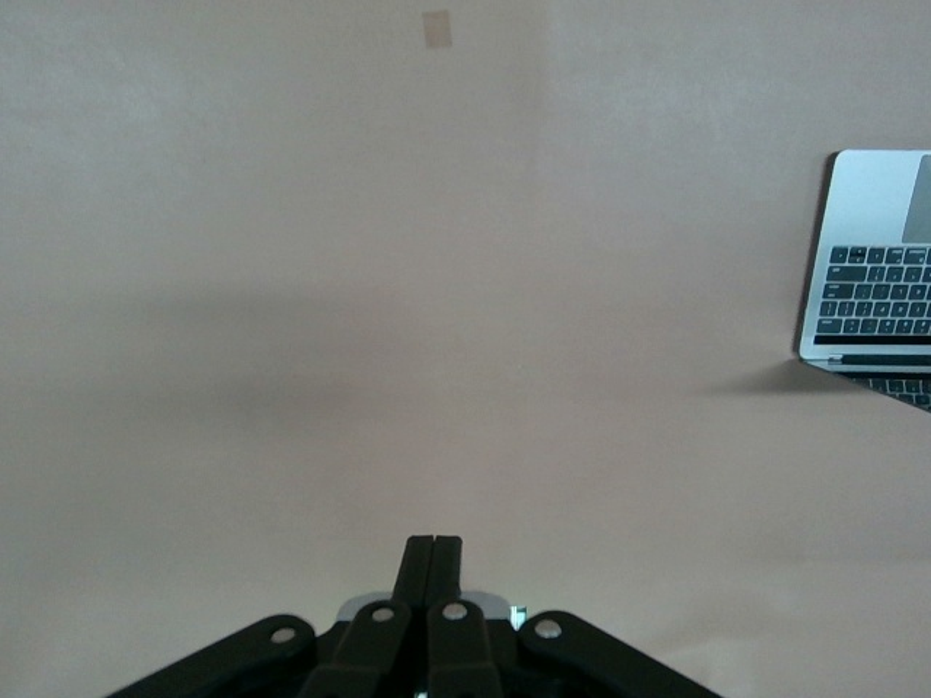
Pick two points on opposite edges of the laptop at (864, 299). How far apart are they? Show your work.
Actual span ≈ 23.2 cm
Edge pixels: (864, 150), (864, 386)
Span in the image = 386 - 150 = 236 px
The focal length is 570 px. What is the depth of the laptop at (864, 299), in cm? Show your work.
Distance from the camera = focal length * actual span / span in the image = 570 * 23.2 / 236 = 56.0 cm
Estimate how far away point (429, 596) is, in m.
0.126
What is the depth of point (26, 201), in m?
0.551
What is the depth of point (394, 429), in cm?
62.4
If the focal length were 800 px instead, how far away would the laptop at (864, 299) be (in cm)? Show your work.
Distance from the camera = focal length * actual span / span in the image = 800 * 23.2 / 236 = 78.6 cm
